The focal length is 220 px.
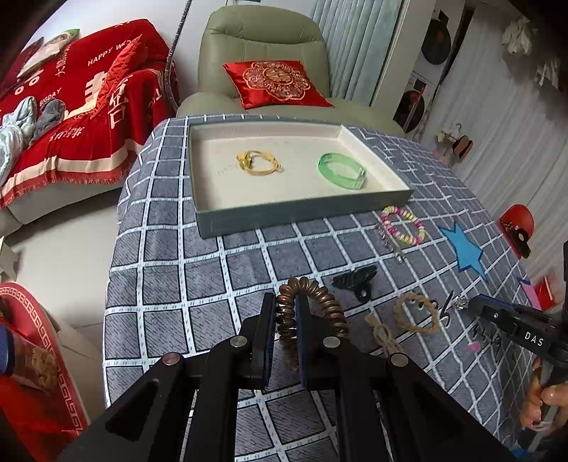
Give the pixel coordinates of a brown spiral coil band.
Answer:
(312, 306)

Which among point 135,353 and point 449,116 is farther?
point 449,116

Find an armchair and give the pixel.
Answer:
(263, 53)

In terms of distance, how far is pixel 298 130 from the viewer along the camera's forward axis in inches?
14.35

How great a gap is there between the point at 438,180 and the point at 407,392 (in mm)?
532

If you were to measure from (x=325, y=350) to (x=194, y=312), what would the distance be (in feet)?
0.41

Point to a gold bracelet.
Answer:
[259,164]

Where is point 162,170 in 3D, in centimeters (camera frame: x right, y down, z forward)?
(-16.6, -9.7, 24.8)

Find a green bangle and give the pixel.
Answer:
[341, 171]

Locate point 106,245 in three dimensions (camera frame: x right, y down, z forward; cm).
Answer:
(-80.4, 1.0, 73.4)

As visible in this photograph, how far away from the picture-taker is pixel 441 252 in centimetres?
25.7

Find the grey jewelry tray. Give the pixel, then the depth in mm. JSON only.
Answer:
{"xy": [284, 213], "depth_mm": 214}

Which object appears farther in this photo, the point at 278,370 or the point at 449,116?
the point at 449,116

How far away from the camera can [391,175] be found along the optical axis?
310 mm

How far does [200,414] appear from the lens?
40mm

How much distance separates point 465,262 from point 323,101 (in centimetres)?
90.5

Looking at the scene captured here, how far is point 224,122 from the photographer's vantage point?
30.6cm

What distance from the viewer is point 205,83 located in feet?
2.74

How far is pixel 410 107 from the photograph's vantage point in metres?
1.38

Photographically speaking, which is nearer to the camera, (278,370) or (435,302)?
(278,370)

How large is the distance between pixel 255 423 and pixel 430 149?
2.74 meters

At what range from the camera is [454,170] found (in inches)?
70.02
